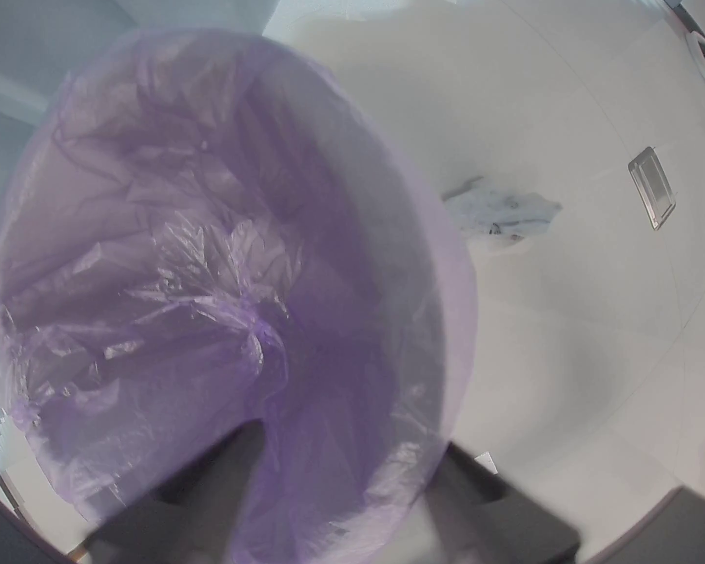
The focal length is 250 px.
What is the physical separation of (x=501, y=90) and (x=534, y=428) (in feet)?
1.519

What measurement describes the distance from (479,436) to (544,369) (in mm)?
121

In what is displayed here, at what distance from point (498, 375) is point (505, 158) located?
26.9 centimetres

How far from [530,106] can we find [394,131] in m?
0.206

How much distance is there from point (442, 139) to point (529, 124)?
0.446 feet

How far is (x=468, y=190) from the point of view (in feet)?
0.909

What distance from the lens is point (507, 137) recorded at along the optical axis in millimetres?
272

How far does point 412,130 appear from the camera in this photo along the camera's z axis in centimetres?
28.0

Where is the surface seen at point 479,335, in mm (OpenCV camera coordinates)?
(152, 62, 279)

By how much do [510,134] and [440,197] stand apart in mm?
138

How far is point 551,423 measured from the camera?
0.271 metres

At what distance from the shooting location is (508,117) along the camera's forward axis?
271mm

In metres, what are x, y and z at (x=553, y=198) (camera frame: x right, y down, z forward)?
(0.260, -0.109, 0.270)

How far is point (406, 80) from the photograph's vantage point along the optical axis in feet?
0.911

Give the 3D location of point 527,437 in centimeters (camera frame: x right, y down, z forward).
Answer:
(25.0, 21.1, 27.5)

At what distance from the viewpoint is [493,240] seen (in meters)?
0.218

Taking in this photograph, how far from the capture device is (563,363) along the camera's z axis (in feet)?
0.883

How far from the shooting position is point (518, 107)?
26.9 centimetres
